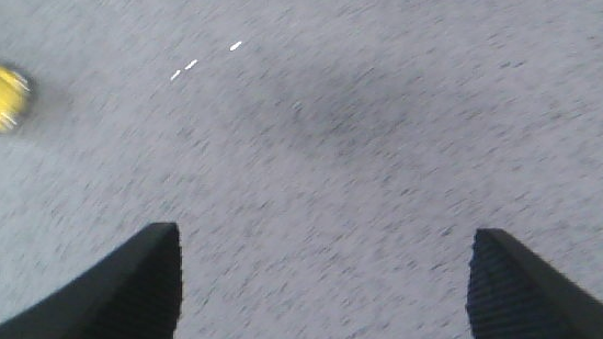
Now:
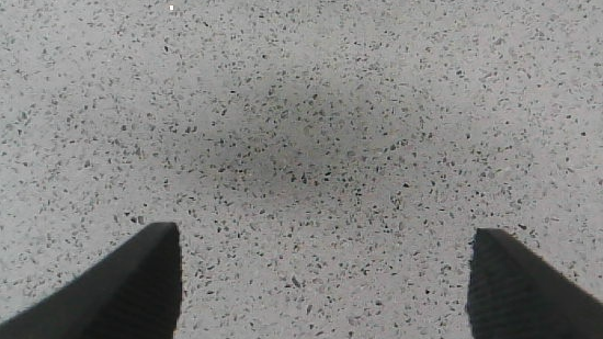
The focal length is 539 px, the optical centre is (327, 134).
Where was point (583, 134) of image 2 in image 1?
hidden
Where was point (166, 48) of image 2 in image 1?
hidden
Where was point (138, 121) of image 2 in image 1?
hidden
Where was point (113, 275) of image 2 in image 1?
on the gripper
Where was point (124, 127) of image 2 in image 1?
hidden
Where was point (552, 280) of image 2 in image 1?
on the gripper
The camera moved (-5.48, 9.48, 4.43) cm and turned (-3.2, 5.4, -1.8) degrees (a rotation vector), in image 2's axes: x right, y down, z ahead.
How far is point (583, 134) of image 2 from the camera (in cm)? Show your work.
Same point in image 1: hidden, so can't triangulate
Depth by eye ≈ 28.0 cm
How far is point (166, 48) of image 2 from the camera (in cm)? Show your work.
Same point in image 1: hidden, so can't triangulate
Depth by eye ≈ 29.4 cm
